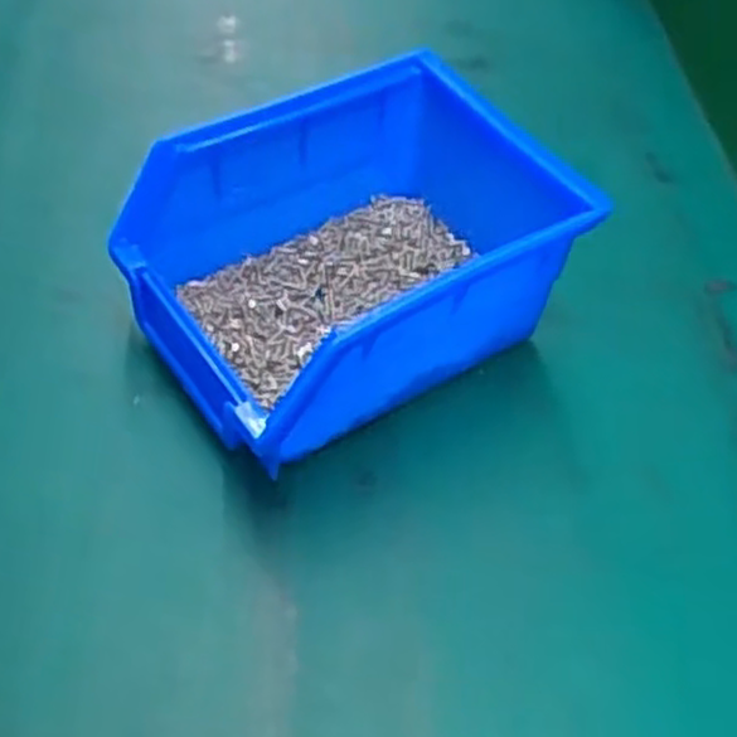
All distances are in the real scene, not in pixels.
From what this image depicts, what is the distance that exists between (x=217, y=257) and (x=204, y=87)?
0.455 feet

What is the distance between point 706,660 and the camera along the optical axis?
31.3cm

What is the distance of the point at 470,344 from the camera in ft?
1.161

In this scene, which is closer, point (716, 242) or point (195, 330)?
point (195, 330)

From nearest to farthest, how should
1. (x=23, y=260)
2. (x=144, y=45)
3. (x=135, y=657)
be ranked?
(x=135, y=657) → (x=23, y=260) → (x=144, y=45)

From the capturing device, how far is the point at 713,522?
34.3 cm

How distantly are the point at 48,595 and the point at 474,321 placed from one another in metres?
0.165

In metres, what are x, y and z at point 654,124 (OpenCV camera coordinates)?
(0.144, -0.123, 0.491)

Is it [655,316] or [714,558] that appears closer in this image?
[714,558]

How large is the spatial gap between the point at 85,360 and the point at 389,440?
0.386ft

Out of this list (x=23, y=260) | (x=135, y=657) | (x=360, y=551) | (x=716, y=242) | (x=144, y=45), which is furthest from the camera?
(x=144, y=45)

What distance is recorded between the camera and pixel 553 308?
1.338ft

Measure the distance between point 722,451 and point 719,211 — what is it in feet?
0.464

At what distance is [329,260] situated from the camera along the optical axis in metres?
0.388

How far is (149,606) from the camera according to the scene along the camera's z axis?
0.999 ft

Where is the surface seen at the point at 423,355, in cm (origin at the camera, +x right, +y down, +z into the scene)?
(1.9, -0.4, 33.8)

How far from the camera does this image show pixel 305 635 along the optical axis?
0.307 meters

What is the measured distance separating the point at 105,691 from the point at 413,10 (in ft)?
1.274

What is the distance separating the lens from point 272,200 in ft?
1.221

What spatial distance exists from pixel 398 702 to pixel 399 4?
1.232 ft

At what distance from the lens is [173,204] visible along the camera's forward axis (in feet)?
1.138

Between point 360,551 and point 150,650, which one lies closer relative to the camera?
point 150,650

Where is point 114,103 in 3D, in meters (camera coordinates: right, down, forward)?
(-0.119, -0.124, 0.453)
